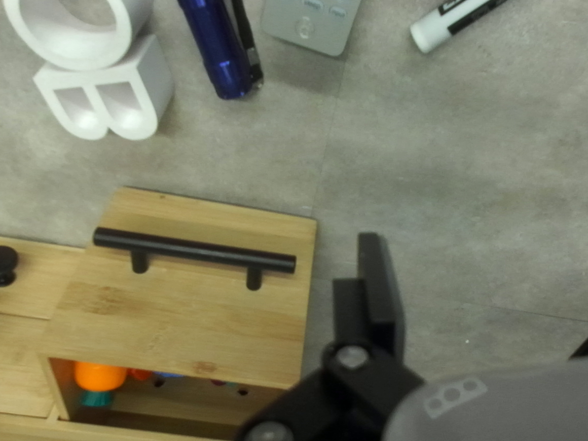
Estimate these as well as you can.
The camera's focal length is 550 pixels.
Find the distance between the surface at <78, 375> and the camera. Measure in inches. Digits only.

15.8

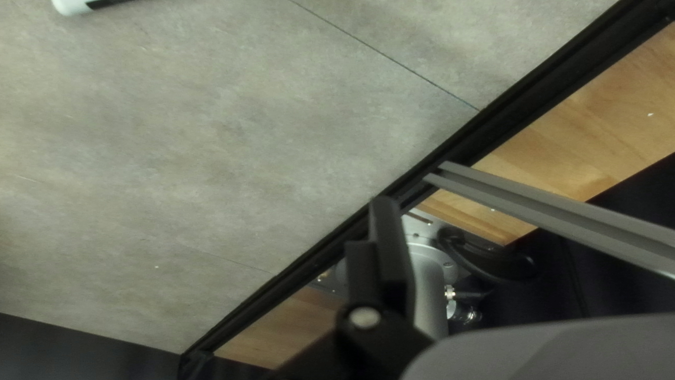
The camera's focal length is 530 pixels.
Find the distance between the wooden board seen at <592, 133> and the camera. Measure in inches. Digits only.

15.4

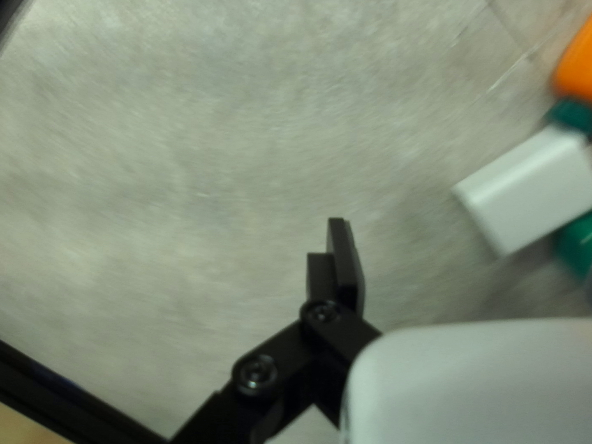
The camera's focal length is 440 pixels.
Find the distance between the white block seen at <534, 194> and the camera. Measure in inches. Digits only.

7.9

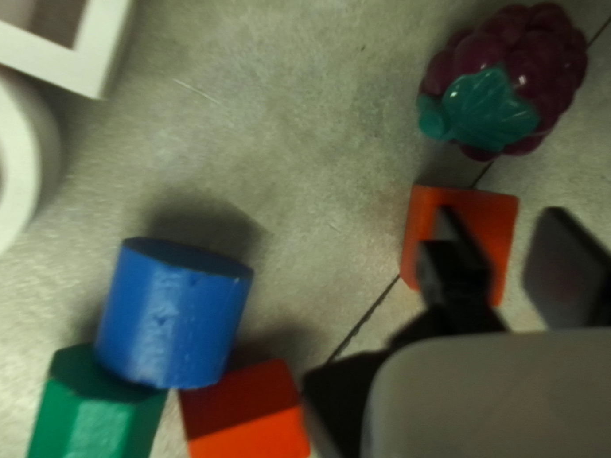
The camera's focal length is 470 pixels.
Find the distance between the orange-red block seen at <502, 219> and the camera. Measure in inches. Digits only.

6.5

